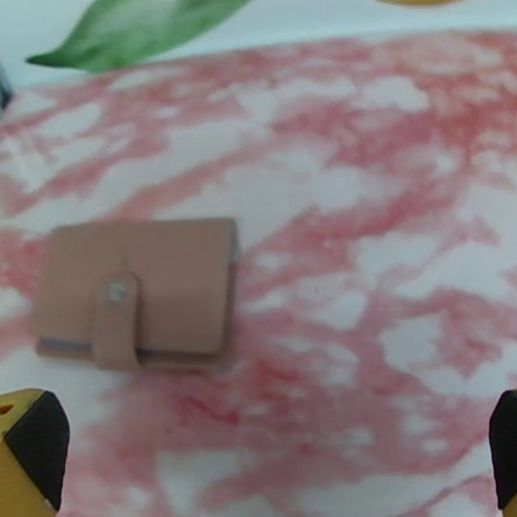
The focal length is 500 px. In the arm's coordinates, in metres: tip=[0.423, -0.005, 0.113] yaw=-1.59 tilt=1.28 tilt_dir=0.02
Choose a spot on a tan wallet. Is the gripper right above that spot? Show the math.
Tan wallet: at (139, 292)
Spot straight below the gripper: (320, 499)
Offset right in the picture ~ -0.080 m
Offset up in the picture ~ 0.093 m
Picture right, in the arm's axes = (cos(yaw), sin(yaw)) = (cos(-1.59), sin(-1.59)) = (-0.019, -1.000)
Picture up, in the arm's axes = (-sin(yaw), cos(yaw)) = (1.000, -0.019)
Move = offset right * picture right + offset up * picture up = -0.080 * (-0.019, -1.000) + 0.093 * (1.000, -0.019) = (0.095, 0.078) m
New position = tip + move = (0.423, -0.005) + (0.095, 0.078) = (0.518, 0.073) m
Distance to move = sqrt(0.095**2 + 0.078**2) = 0.123 m
Lined up (within 0.02 m)? 0.123 >= 0.02, so no
